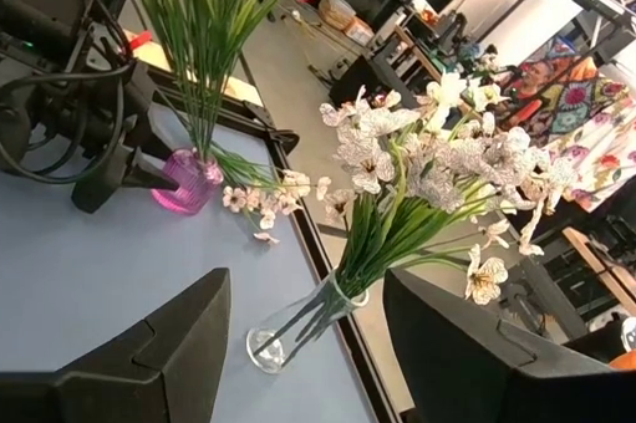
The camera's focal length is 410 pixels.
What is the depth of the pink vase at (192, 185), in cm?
47.8
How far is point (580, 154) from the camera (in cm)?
371.3
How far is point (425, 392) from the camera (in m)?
0.087
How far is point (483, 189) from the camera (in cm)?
26.2
